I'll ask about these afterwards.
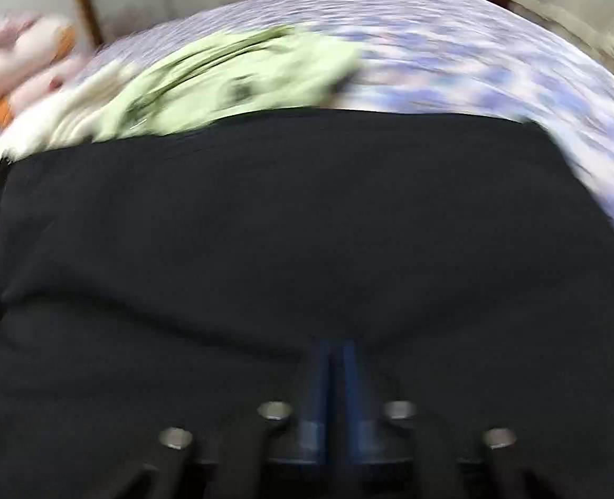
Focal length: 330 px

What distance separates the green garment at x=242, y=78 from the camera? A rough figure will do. 273 mm
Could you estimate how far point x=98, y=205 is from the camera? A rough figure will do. 191 mm
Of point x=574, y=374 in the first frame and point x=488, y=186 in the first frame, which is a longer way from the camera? point x=488, y=186 in the first frame
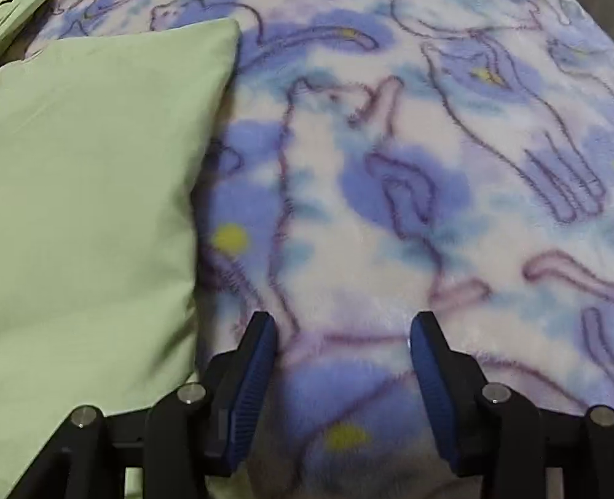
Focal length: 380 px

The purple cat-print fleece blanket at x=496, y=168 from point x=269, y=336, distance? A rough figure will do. 105 mm
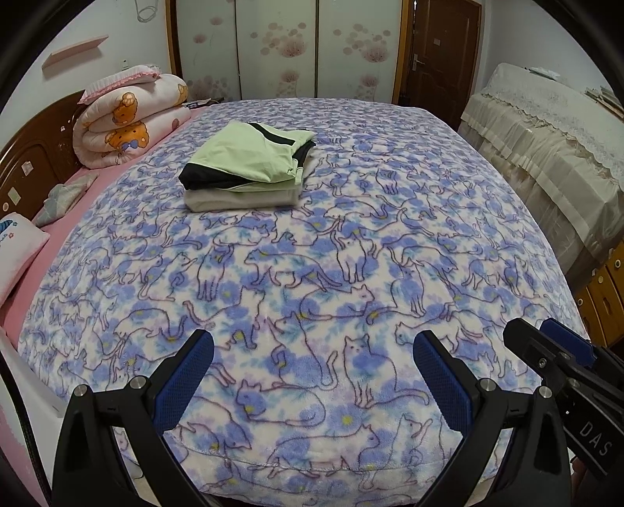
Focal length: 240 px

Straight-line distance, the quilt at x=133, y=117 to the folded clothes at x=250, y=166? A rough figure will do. 857 mm
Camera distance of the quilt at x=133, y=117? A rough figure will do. 711 mm
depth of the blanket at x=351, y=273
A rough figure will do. 396 mm
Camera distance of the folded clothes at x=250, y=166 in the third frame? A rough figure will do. 468 mm
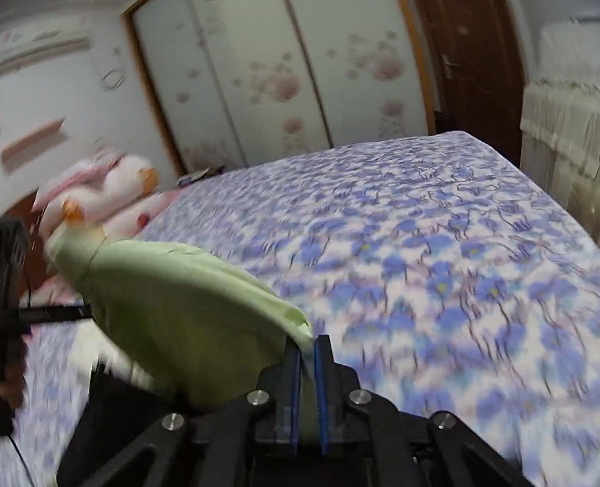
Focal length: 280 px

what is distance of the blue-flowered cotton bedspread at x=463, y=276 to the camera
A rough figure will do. 347 mm
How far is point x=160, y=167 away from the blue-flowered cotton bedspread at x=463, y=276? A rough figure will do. 2394 mm
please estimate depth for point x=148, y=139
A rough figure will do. 1968 mm
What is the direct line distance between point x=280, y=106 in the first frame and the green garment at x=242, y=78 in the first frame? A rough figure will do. 77 mm
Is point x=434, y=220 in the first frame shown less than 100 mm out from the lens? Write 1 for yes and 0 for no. 0
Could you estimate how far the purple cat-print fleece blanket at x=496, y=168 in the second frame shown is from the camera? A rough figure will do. 131 mm
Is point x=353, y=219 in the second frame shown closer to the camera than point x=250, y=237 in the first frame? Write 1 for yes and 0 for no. 1
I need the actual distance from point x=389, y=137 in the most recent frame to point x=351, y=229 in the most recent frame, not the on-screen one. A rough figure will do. 1462 mm
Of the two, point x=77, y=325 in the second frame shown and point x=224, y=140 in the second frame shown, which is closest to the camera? point x=77, y=325 in the second frame shown
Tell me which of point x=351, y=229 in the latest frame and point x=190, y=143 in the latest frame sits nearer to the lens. point x=351, y=229 in the latest frame
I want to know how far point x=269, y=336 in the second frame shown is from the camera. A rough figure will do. 113 mm
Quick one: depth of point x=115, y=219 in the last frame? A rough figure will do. 1074 mm
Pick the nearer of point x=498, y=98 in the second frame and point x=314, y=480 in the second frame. point x=314, y=480 in the second frame
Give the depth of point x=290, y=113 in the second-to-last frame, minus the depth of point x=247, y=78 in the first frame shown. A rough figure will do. 778 mm
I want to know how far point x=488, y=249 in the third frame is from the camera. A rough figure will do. 430 mm
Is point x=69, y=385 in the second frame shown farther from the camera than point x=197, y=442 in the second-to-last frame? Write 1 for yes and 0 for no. 0
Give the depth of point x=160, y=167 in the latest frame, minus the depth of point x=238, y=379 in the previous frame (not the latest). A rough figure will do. 1825 mm
